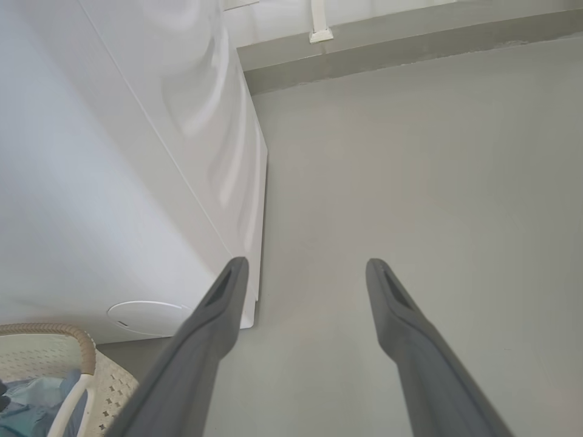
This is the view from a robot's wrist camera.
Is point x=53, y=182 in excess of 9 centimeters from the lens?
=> yep
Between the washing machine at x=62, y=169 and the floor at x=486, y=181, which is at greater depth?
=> the floor
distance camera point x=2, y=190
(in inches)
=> 7.9 inches
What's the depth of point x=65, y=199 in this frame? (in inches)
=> 8.2 inches
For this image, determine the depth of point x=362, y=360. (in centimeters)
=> 34.6 centimeters
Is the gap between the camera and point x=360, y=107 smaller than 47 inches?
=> yep
